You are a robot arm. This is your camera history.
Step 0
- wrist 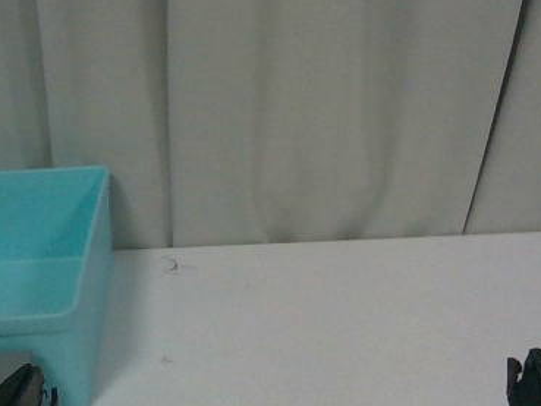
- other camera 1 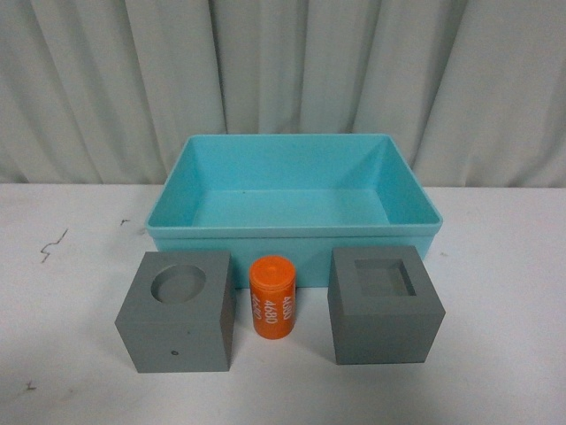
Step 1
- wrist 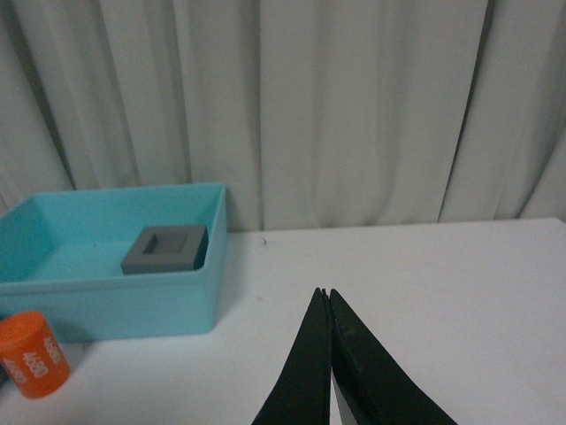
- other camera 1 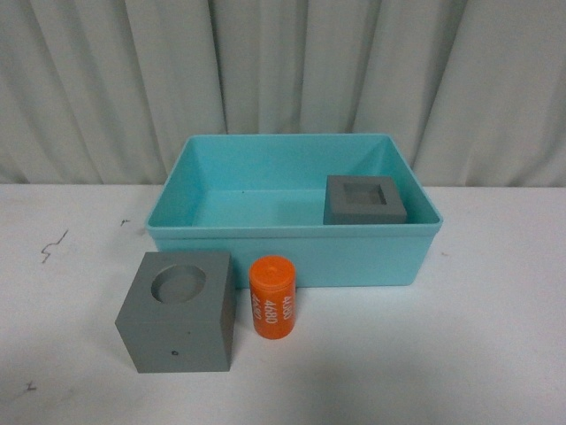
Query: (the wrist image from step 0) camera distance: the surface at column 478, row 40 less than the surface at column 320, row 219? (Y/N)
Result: Y
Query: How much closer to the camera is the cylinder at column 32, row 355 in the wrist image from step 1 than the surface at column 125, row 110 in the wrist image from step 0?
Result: 20.0 cm
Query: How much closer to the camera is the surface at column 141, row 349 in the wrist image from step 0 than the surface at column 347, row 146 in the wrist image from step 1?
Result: 8.5 cm
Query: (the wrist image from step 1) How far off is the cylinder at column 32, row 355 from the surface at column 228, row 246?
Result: 30.8 cm
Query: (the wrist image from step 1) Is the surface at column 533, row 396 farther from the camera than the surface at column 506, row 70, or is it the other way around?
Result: the surface at column 506, row 70
